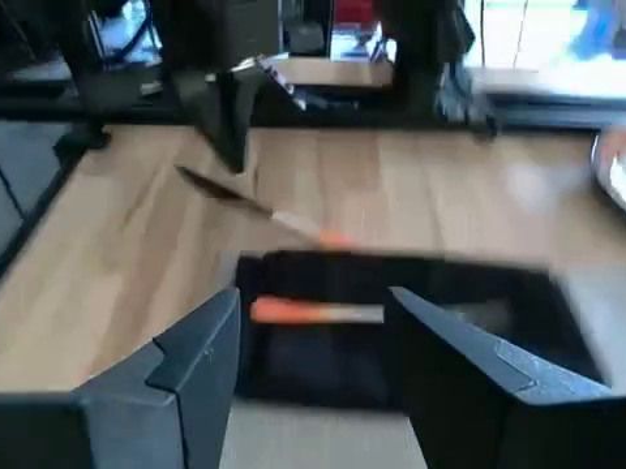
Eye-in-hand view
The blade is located 31 centimetres from the end effector's fingertips.
